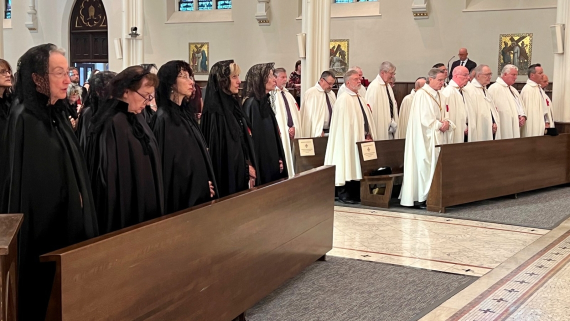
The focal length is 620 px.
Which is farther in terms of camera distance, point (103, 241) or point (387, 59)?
point (387, 59)

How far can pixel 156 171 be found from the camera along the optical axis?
3611 millimetres

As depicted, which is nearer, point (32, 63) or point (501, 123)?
point (32, 63)

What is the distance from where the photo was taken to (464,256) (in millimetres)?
5758

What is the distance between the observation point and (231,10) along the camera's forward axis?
18.1 metres

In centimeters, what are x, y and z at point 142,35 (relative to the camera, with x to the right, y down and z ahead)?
(-381, -334, 1661)

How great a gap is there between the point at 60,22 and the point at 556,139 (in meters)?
16.0

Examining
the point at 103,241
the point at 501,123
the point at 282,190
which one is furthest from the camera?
the point at 501,123

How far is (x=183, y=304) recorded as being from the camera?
3225 millimetres

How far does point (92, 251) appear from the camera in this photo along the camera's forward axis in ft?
8.38

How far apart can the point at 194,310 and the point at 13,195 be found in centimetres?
113

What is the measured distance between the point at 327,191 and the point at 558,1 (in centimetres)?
727

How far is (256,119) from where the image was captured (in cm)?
584

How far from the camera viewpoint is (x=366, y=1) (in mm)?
16516

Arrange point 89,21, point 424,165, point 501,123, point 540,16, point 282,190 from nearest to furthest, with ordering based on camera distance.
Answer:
point 282,190, point 424,165, point 501,123, point 540,16, point 89,21

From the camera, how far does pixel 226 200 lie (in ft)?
12.0

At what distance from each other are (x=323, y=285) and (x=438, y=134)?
392 centimetres

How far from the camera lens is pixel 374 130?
9062 millimetres

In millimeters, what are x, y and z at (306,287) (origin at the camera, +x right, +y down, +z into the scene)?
(162, 967, 4750)

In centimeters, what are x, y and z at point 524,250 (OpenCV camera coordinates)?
(227, 86, 590)

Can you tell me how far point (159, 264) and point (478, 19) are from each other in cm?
1363

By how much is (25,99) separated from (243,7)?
616 inches

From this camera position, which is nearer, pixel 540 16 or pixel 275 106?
pixel 275 106
